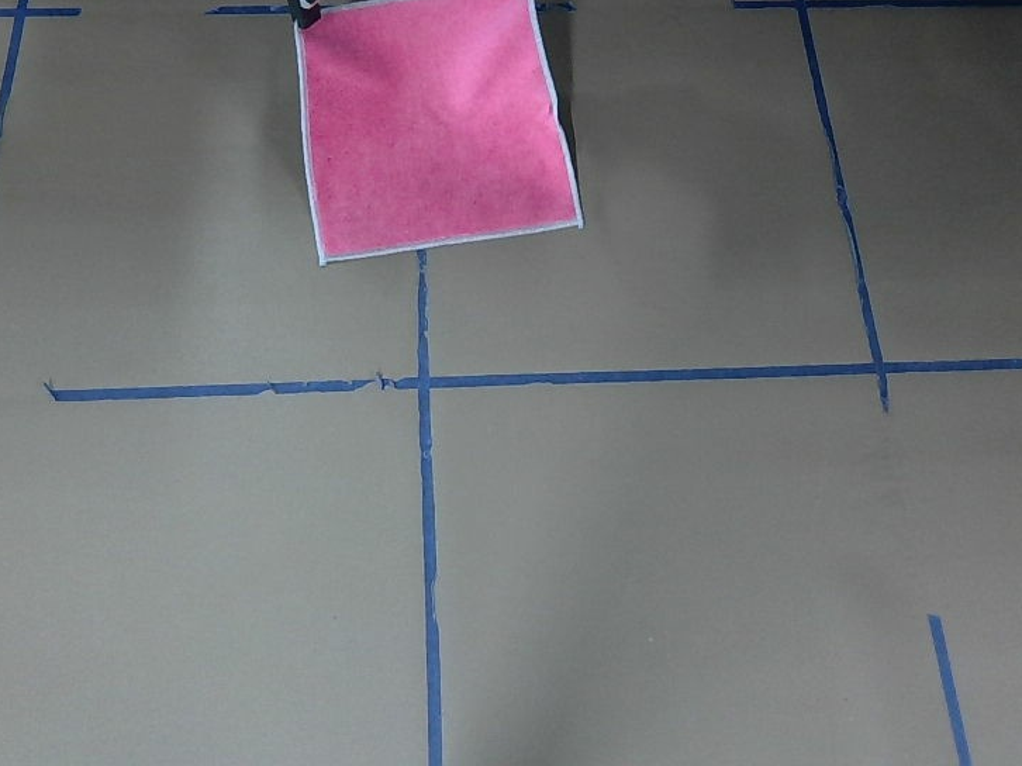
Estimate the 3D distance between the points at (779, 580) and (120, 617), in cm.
51.8
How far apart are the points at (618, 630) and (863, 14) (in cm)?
66.9
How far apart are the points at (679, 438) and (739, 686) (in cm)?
19.5
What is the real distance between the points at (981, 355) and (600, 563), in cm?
39.4
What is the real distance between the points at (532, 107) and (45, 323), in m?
0.474
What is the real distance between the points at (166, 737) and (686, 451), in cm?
45.8
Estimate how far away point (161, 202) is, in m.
0.892
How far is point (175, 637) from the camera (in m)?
0.745
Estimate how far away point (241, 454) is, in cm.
80.4
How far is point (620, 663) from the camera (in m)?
0.748
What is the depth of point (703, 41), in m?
0.996
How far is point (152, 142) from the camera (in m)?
0.920
